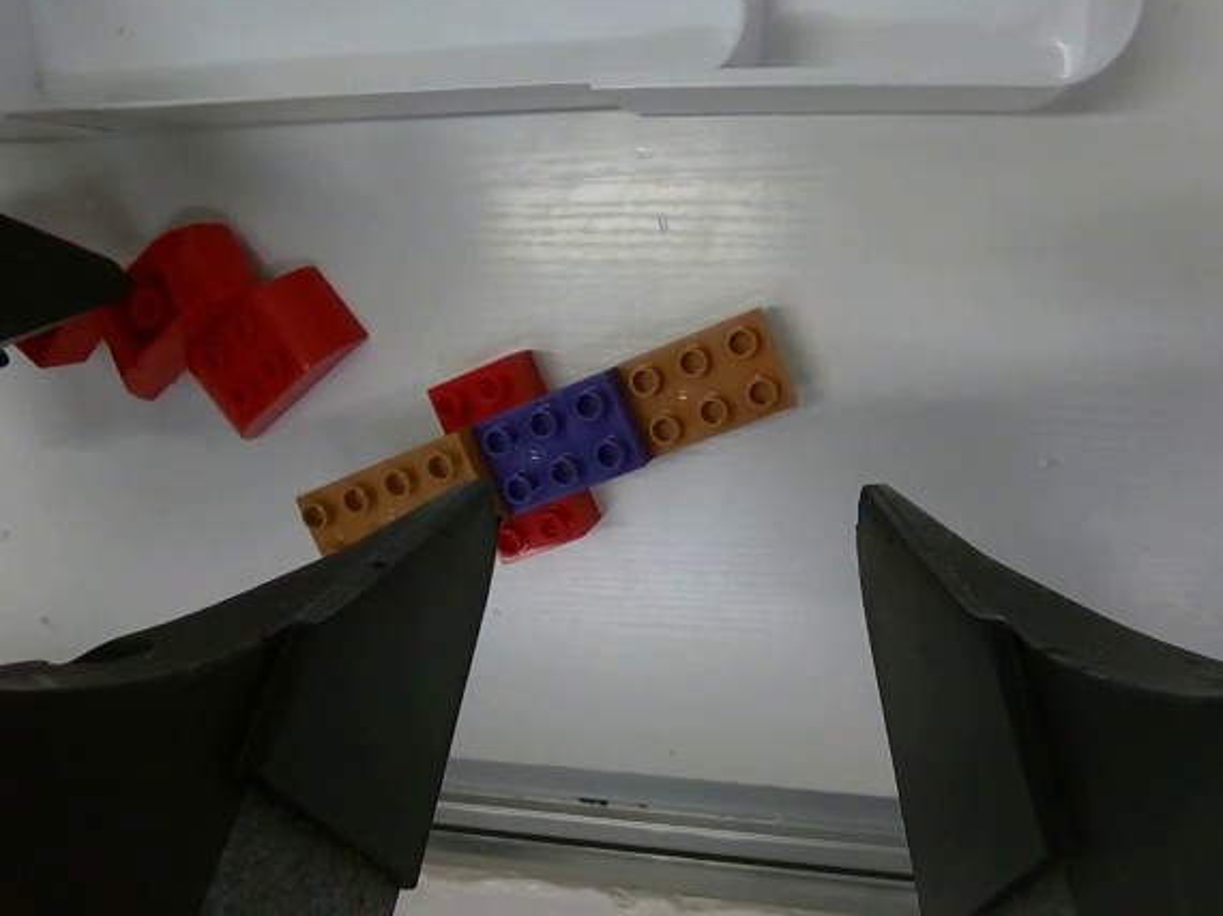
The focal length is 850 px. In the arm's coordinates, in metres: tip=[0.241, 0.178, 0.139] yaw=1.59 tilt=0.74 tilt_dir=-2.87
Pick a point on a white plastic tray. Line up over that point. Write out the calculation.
White plastic tray: pixel (155, 3)
Where the gripper would land: (768, 406)
Offset right in the image: about -0.214 m
Offset up in the image: about 0.129 m
Image right, in the arm's axes = (cos(yaw), sin(yaw)) = (cos(1.59), sin(1.59)) = (-0.019, 1.000)
Image up, in the arm's axes = (-sin(yaw), cos(yaw)) = (-1.000, -0.019)
Move = offset right * image right + offset up * image up = -0.214 * (-0.019, 1.000) + 0.129 * (-1.000, -0.019) = (-0.125, -0.216) m
New position = tip + move = (0.241, 0.178) + (-0.125, -0.216) = (0.116, -0.038) m
Distance to move = sqrt((-0.125)^2 + (-0.216)^2) = 0.250 m
Already lined up (within 0.02 m)? 0.250 >= 0.02, so no
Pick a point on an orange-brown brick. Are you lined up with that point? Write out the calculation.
Orange-brown brick: pixel (717, 380)
Where the gripper would land: (768, 406)
Offset right in the image: about -0.016 m
Offset up in the image: about 0.006 m
Image right, in the arm's axes = (cos(yaw), sin(yaw)) = (cos(1.59), sin(1.59)) = (-0.019, 1.000)
Image up, in the arm's axes = (-sin(yaw), cos(yaw)) = (-1.000, -0.019)
Move = offset right * image right + offset up * image up = -0.016 * (-0.019, 1.000) + 0.006 * (-1.000, -0.019) = (-0.006, -0.016) m
New position = tip + move = (0.241, 0.178) + (-0.006, -0.016) = (0.235, 0.162) m
Distance to move = sqrt((-0.006)^2 + (-0.016)^2) = 0.017 m
Lined up (within 0.02 m)? 0.017 < 0.02, so yes
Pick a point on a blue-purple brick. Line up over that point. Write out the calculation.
Blue-purple brick: pixel (573, 438)
Where the gripper would land: (768, 406)
Offset right in the image: about -0.058 m
Offset up in the image: about -0.011 m
Image right, in the arm's axes = (cos(yaw), sin(yaw)) = (cos(1.59), sin(1.59)) = (-0.019, 1.000)
Image up, in the arm's axes = (-sin(yaw), cos(yaw)) = (-1.000, -0.019)
Move = offset right * image right + offset up * image up = -0.058 * (-0.019, 1.000) + (-0.011) * (-1.000, -0.019) = (0.012, -0.058) m
New position = tip + move = (0.241, 0.178) + (0.012, -0.058) = (0.253, 0.120) m
Distance to move = sqrt(0.012^2 + (-0.058)^2) = 0.059 m
Already lined up (within 0.02 m)? 0.059 >= 0.02, so no
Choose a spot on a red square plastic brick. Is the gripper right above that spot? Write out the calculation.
Red square plastic brick: pixel (292, 327)
Where the gripper would land: (768, 406)
Offset right in the image: about -0.161 m
Offset up in the image: about 0.020 m
Image right, in the arm's axes = (cos(yaw), sin(yaw)) = (cos(1.59), sin(1.59)) = (-0.019, 1.000)
Image up, in the arm's axes = (-sin(yaw), cos(yaw)) = (-1.000, -0.019)
Move = offset right * image right + offset up * image up = -0.161 * (-0.019, 1.000) + 0.020 * (-1.000, -0.019) = (-0.017, -0.161) m
New position = tip + move = (0.241, 0.178) + (-0.017, -0.161) = (0.224, 0.017) m
Distance to move = sqrt((-0.017)^2 + (-0.161)^2) = 0.162 m
Lined up (within 0.02 m)? 0.162 >= 0.02, so no
